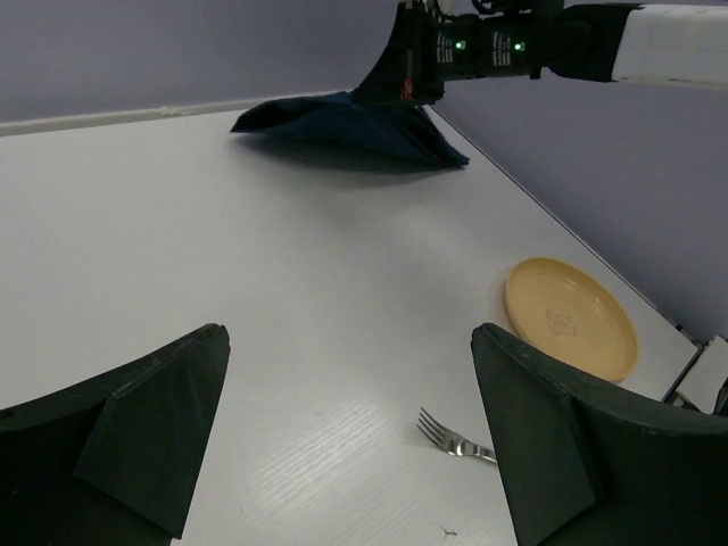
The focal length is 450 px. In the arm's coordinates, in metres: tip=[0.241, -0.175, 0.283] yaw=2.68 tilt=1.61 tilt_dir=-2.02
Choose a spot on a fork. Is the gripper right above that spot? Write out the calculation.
Fork: at (446, 438)
Going straight down, the gripper lands at: (255, 524)
Error right in the image ≈ 0.176 m
Error up in the image ≈ 0.089 m
Image right, in the arm's axes = (cos(yaw), sin(yaw)) = (cos(2.68), sin(2.68)) = (-0.895, 0.445)
Image up, in the arm's axes = (-sin(yaw), cos(yaw)) = (-0.445, -0.895)
Move = error right · image right + error up · image up = 0.176 · (-0.895, 0.445) + 0.089 · (-0.445, -0.895) = (-0.197, -0.001) m
Goal = tip + move = (0.241, -0.175) + (-0.197, -0.001) = (0.044, -0.176) m
Length of the move = √((-0.197)² + (-0.001)²) = 0.197 m
Lined up (within 0.02 m)? 0.197 ≥ 0.02, so no
